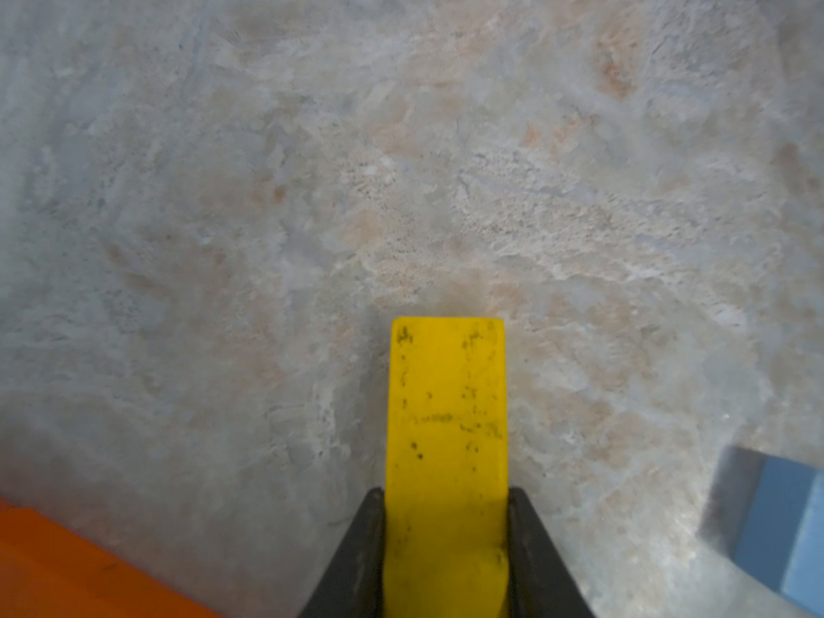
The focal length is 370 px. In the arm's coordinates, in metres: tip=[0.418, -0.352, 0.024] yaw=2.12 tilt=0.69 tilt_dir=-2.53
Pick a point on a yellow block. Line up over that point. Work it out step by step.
Yellow block: pixel (447, 404)
Going straight down, the gripper lands at: (447, 503)
Offset right in the image: about 0.000 m
Offset up in the image: about 0.023 m
Image right, in the arm's axes = (cos(yaw), sin(yaw)) = (cos(2.12), sin(2.12)) = (-0.522, 0.853)
Image up, in the arm's axes = (-sin(yaw), cos(yaw)) = (-0.853, -0.522)
Move = offset right * image right + offset up * image up = 0.000 * (-0.522, 0.853) + 0.023 * (-0.853, -0.522) = (-0.020, -0.012) m
Target = tip + move = (0.418, -0.352) + (-0.020, -0.012) = (0.398, -0.364) m
Distance to move = sqrt((-0.020)^2 + (-0.012)^2) = 0.023 m
Lined up before the move (within 0.02 m)? 0.023 >= 0.02, so no
